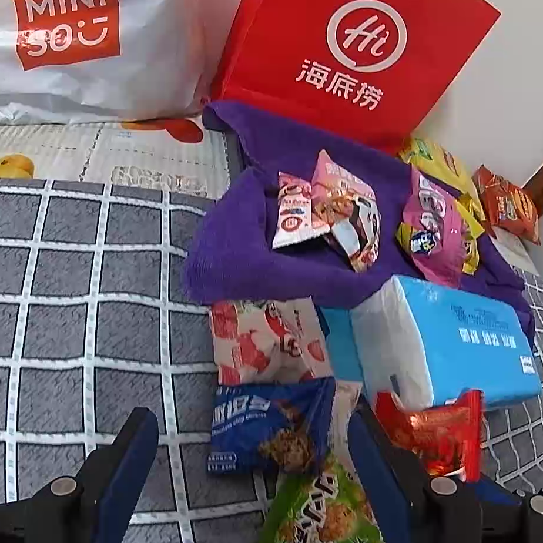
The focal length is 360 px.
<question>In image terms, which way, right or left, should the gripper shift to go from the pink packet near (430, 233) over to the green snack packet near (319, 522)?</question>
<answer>left</answer>
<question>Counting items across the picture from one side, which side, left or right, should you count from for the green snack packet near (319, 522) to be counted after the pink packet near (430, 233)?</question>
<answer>right</answer>
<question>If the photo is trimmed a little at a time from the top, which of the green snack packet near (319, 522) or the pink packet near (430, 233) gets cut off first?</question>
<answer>the pink packet</answer>
